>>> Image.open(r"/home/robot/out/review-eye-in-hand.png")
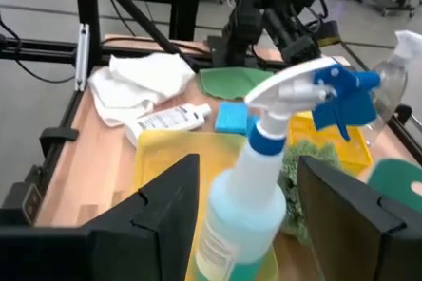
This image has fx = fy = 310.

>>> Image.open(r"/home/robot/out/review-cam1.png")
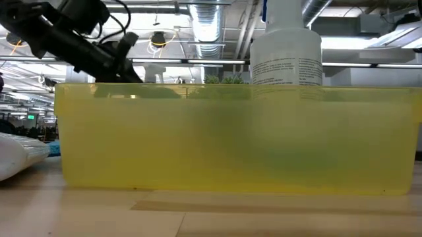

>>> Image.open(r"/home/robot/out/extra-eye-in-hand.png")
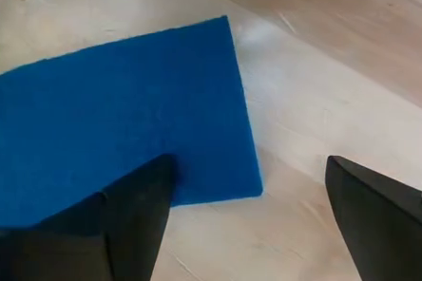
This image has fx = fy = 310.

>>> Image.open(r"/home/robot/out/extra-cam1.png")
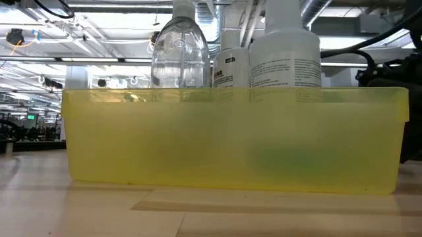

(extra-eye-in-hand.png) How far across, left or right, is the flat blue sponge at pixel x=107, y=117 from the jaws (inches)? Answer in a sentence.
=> For the fingers to line up with the flat blue sponge at pixel x=107, y=117, the hand should shift 2.1 inches left.
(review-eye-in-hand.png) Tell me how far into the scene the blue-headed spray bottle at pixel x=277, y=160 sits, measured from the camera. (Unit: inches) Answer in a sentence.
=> From the lens, the blue-headed spray bottle at pixel x=277, y=160 is about 11.1 inches away.
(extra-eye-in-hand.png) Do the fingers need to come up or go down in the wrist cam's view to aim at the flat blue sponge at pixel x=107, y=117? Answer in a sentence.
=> In the wrist camera frame, the gripper points at the flat blue sponge at pixel x=107, y=117 by going up.
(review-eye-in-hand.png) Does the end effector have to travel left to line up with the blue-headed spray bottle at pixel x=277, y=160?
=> No.
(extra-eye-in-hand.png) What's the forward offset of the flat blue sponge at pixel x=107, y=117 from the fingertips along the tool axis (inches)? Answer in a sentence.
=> Ignoring sideways offset, the flat blue sponge at pixel x=107, y=117 is ahead of the fingertips along the gripper's axis by 0.5 inches.
